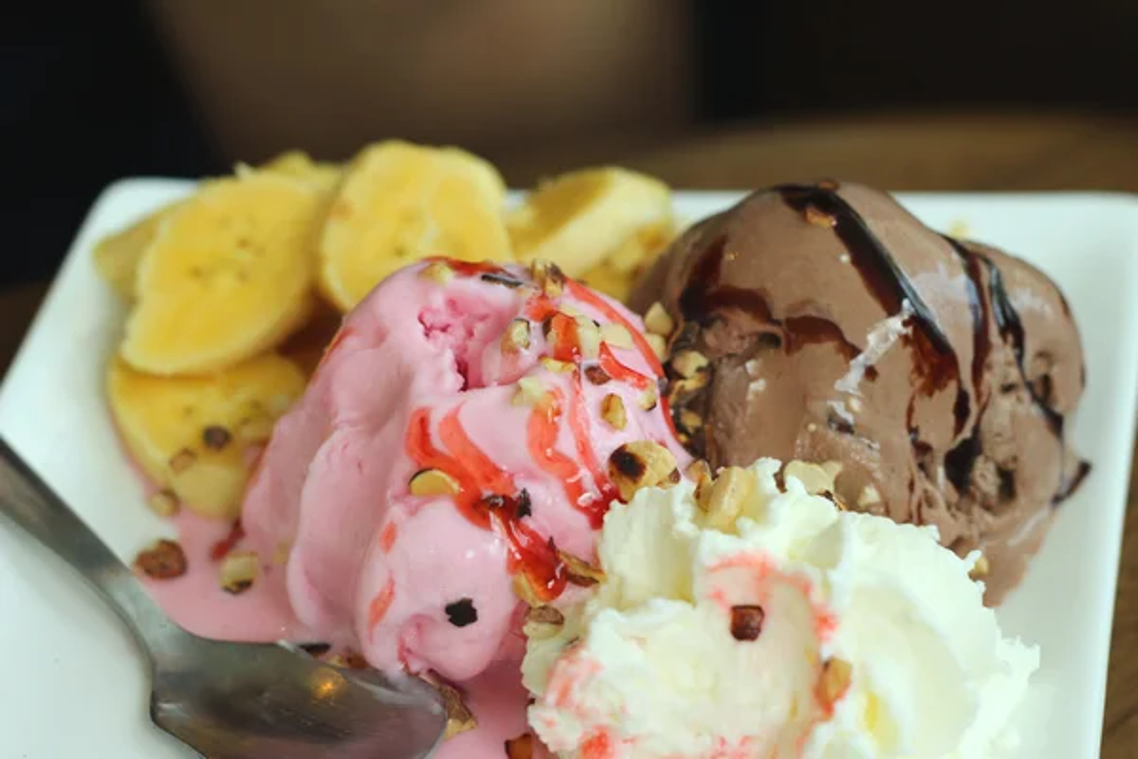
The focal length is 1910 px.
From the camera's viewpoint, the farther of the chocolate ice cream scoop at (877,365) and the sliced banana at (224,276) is the sliced banana.
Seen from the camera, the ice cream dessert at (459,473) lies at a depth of 26.2 centimetres.
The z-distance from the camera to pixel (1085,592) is 27.8 centimetres.
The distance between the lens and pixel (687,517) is 25.3 centimetres.
